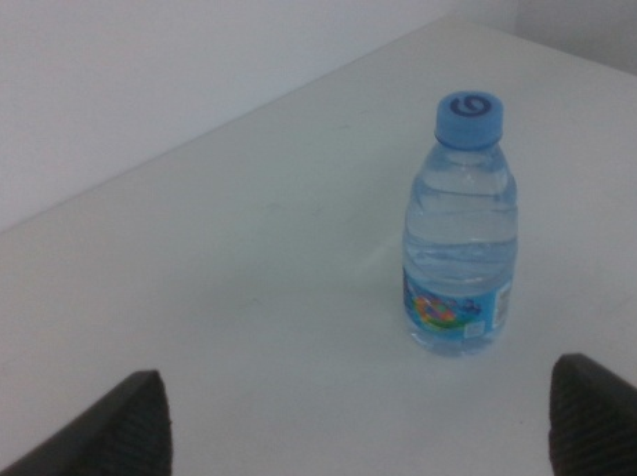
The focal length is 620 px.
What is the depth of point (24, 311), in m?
0.470
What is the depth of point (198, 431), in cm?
37.7
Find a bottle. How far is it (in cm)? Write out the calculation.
Location: (445, 318)
Endpoints: (405, 223), (516, 223)
Size in the image = 516 - 405 = 111 px
Physical size ≈ 6.1 cm
Depth = focal length × physical size / size in the image = 620 × 6.1 / 111 = 34.1 cm
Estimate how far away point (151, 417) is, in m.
0.108
